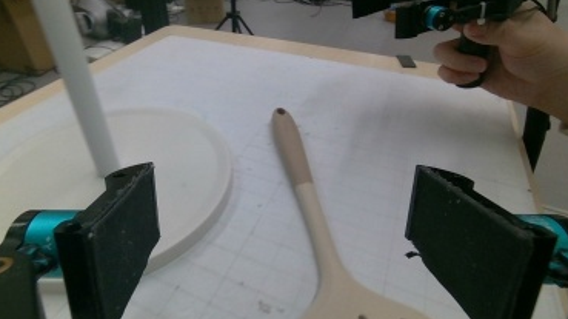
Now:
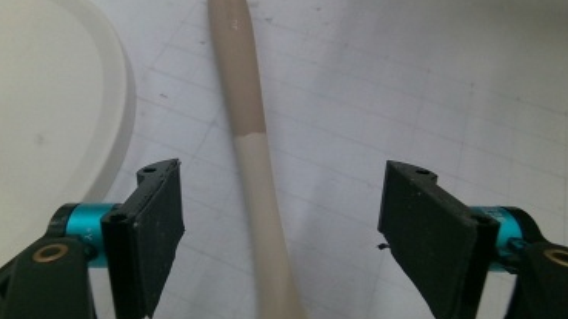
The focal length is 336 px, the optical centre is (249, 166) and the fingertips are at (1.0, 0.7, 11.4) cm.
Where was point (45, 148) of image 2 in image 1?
[187, 189]
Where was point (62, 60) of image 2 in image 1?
[192, 147]
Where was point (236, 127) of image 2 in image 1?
[295, 181]
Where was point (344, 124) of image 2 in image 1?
[360, 184]
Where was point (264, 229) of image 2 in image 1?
[318, 234]
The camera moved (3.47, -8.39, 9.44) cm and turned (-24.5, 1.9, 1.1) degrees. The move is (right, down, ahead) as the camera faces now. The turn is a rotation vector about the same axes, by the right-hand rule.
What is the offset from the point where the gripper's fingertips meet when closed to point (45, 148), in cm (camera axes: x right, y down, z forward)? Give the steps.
Match in image 1: (187, 189)
Lens distortion: small
Corrected for the turn = (187, 189) rotated by (24.5, -1.9, -1.1) degrees = (170, 41)
Shift in x = 170 - 45 = 125 px
Pixels from centre = 170 - 249 = -79 px
Depth = (focal length * move right - pixels from centre * move ahead) / shift = (336 * 3.47 - (-79) * 9.44) / 125 = (1165.92 - (-745.76)) / 125 = 1911.68 / 125 = 15.3 cm
Right of the camera: about -9.4 cm
Down from the camera: about -0.8 cm
From the fingertips = (right, down, depth) - fingertips = (-9.4, -0.8, 15.3) - (1.0, 0.7, 11.4) = (-10.4, -1.5, 3.9) cm
Is that point where the fingertips would close? no
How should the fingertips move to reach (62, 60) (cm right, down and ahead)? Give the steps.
Match in image 1: (192, 147)
Lens distortion: small
Corrected for the turn = (192, 147) rotated by (24.5, -1.9, -1.1) degrees = (170, -10)
Shift in x = 170 - 62 = 108 px
Pixels from centre = 170 - 249 = -79 px
Depth = (focal length * move right - pixels from centre * move ahead) / shift = (336 * 3.47 - (-79) * 9.44) / 108 = (1165.92 - (-745.76)) / 108 = 1911.68 / 108 = 17.7 cm
Right of the camera = (x - centre x) * depth / focal length = (62 - 249) * 17.7 / 336 = -9.9 cm
Down from the camera = (y - centre y) * depth / focal length = (60 - 166) * 17.7 / 336 = -5.6 cm
From the fingertips = (right, down, depth) - fingertips = (-9.9, -5.6, 17.7) - (1.0, 0.7, 11.4) = (-10.9, -6.3, 6.3) cm
Is that point where the fingertips would close? no
